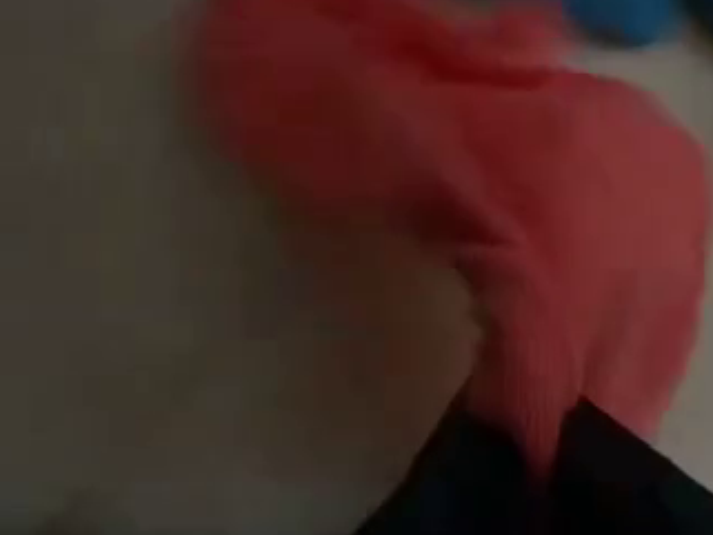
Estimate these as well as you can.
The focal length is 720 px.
In this image, the depth of the red-orange cloth at (x=498, y=189) is roughly 112 mm.
The camera's distance to the spot at pixel (x=318, y=96) comes out to 135 mm.
The vector from the spot at pixel (x=452, y=345) to the red-orange cloth at (x=498, y=189) has a length of 51 mm.
The spot at pixel (x=443, y=103) lies at a distance from the spot at pixel (x=278, y=136) of about 35 mm.
The z-distance from the camera to the spot at pixel (x=278, y=136) is 142 mm.
The spot at pixel (x=443, y=103) lies at roughly 124 mm from the camera.
By my estimate, the spot at pixel (x=334, y=214) is 150 mm from the camera.
